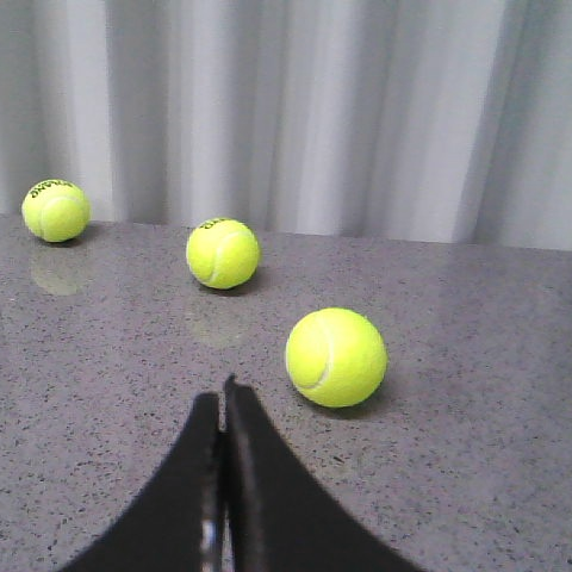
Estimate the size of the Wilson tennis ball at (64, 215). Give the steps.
Real size ≈ 6.7 cm
Opposite edges: (28, 194), (85, 227)
Apparent size = √((85 − 28)² + (227 − 194)²) = 66 px
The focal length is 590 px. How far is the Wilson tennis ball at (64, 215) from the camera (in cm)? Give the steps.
Distance from the camera = focal length × real size / apparent size = 590 × 6.7 / 66 = 59.9 cm
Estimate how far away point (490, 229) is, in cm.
70.5
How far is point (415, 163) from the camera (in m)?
0.671
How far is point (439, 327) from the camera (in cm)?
50.7
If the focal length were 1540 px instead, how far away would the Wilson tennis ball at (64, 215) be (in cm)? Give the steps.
Distance from the camera = focal length × real size / apparent size = 1540 × 6.7 / 66 = 156.3 cm
